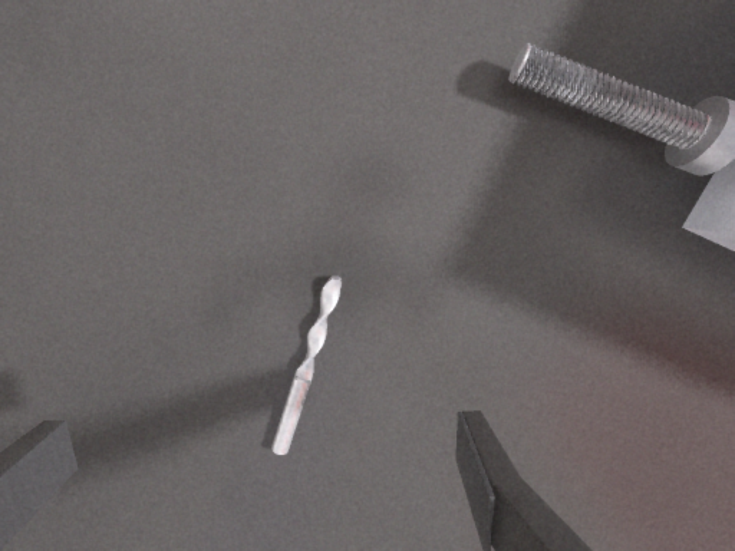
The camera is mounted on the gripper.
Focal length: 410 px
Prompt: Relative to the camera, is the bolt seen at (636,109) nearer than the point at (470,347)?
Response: yes

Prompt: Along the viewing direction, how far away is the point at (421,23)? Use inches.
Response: 5.4 inches

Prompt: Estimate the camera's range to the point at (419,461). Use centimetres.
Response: 17.4 centimetres

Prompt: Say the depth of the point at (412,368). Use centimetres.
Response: 16.4 centimetres

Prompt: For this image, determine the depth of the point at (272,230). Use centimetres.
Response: 15.3 centimetres

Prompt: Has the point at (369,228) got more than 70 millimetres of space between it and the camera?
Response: yes

